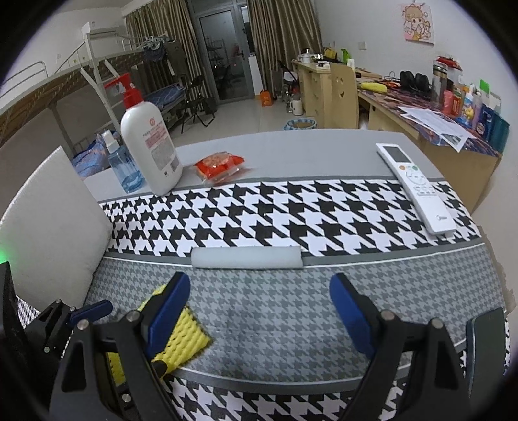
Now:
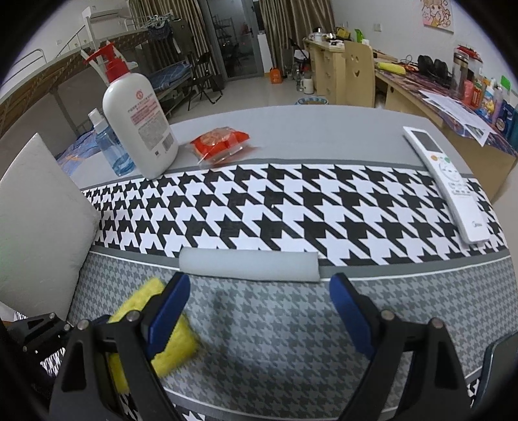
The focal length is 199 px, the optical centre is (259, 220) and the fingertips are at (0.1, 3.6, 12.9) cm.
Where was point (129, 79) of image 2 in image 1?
[144, 108]
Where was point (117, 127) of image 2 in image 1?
[133, 149]
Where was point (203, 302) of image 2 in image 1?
[211, 289]
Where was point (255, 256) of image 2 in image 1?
[252, 252]
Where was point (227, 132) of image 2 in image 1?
[225, 156]
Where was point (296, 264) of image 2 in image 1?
[284, 256]
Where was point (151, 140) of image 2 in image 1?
[161, 161]
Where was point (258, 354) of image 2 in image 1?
[258, 326]
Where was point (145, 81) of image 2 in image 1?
[156, 109]
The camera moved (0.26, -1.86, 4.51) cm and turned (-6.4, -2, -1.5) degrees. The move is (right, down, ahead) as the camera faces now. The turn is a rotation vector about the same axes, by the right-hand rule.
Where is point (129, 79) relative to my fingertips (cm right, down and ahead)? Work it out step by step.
Same point in image 1: (144, 108)
Lens distortion: too large to triangulate
Estimated depth ~ 14.6 cm
Right of the camera ~ -14.8 cm
Down from the camera ~ -16.1 cm
From the fingertips = (right, down, depth) - fingertips = (-14.8, -16.1, 14.6) - (0.1, 3.6, 12.9) = (-14.9, -19.7, 1.7) cm
Is that point where the fingertips would close? no
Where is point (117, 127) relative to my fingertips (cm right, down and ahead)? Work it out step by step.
Same point in image 1: (133, 149)
Lens distortion: too large to triangulate
Estimated depth ~ 16.9 cm
Right of the camera ~ -16.6 cm
Down from the camera ~ -10.9 cm
From the fingertips = (right, down, depth) - fingertips = (-16.6, -10.9, 16.9) - (0.1, 3.6, 12.9) = (-16.7, -14.5, 4.0) cm
Is that point where the fingertips would close? no
